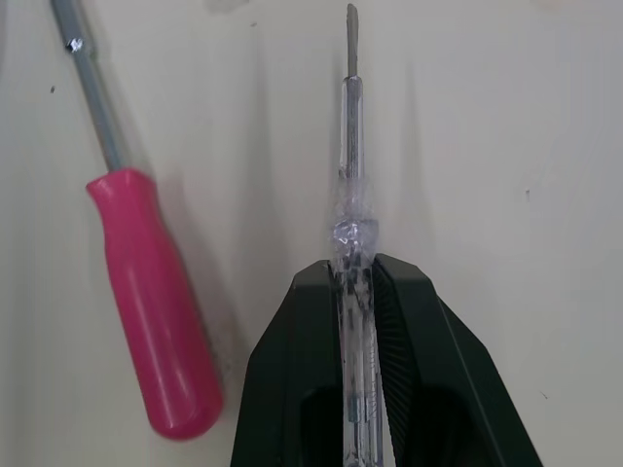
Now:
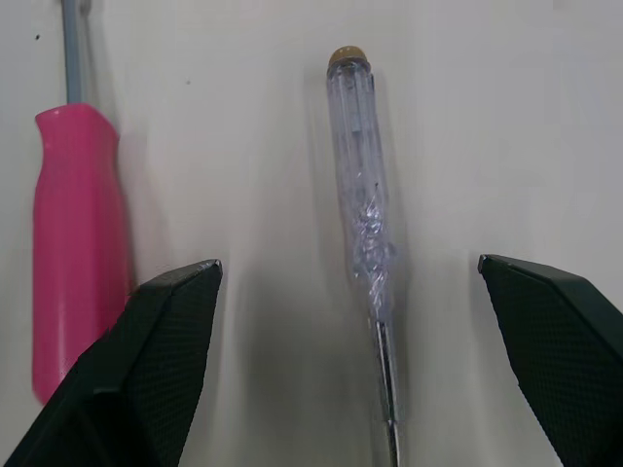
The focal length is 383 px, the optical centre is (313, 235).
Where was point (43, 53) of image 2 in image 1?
[63, 107]
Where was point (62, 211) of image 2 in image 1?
[133, 274]
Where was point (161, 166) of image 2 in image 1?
[202, 211]
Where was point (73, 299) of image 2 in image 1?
[161, 348]
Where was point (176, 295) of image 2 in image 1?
on the gripper
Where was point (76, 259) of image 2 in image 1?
[156, 314]
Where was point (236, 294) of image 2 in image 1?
hidden
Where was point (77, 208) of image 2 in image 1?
[145, 269]
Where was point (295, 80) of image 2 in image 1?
[311, 112]
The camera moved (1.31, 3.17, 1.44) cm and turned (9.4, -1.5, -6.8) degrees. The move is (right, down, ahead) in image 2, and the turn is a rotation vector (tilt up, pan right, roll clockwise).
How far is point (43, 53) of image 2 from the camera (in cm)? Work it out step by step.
In image 1: (63, 107)
Lens distortion: small
Corrected for the turn = (63, 107) rotated by (-9.4, 1.5, 6.8) degrees = (100, 149)
Parallax in y = 149 - 53 = 96 px
Pixels from centre = 149 - 235 = -86 px
Depth = (focal length * move down - pixels from centre * move ahead) / parallax = (383 * 3.17 - (-86) * 1.44) / 96 = (1214.11 - (-123.84)) / 96 = 1337.95 / 96 = 13.9 cm
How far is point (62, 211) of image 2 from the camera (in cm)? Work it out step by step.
In image 1: (133, 274)
Lens distortion: small
Corrected for the turn = (133, 274) rotated by (-9.4, 1.5, 6.8) degrees = (133, 316)
Parallax in y = 316 - 211 = 105 px
Pixels from centre = 316 - 235 = 81 px
Depth = (focal length * move down - pixels from centre * move ahead) / parallax = (383 * 3.17 - 81 * 1.44) / 105 = (1214.11 - 116.64) / 105 = 1097.47 / 105 = 10.5 cm
